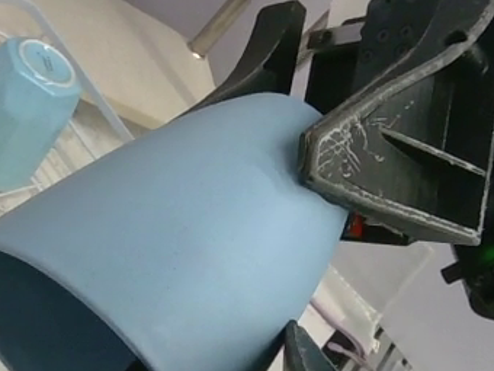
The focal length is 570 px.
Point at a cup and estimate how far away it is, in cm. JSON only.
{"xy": [175, 253], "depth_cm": 12.2}
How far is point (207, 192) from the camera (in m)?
0.133
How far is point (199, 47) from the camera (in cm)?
75.4
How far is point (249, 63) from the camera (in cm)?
23.6
